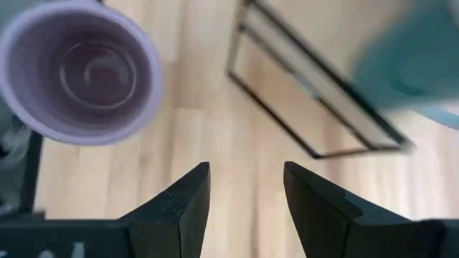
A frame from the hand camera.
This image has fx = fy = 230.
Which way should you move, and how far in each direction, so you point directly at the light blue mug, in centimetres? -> Right by 13.1 cm / up by 3.8 cm.
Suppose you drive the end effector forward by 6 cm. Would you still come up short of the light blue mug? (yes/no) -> Yes.
